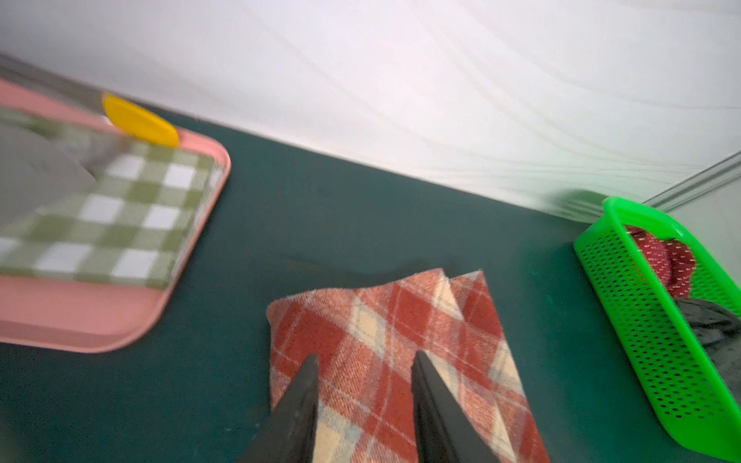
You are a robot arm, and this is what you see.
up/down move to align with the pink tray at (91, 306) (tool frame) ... down 52 millimeters
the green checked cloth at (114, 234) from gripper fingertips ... 253 millimeters
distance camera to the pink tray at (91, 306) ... 197 millimeters
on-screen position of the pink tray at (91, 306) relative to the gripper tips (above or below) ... above
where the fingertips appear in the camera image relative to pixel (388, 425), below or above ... above
